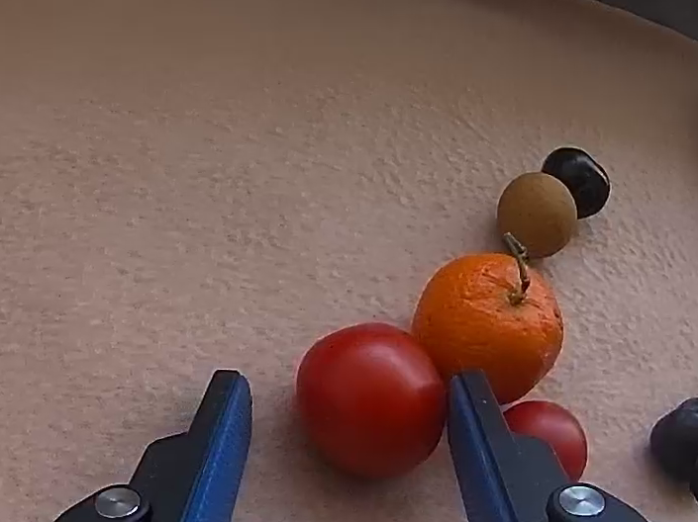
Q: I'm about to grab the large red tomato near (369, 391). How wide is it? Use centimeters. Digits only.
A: 2.9
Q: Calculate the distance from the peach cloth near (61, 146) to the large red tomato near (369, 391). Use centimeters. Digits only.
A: 10.8
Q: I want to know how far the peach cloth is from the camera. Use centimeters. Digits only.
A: 15.4
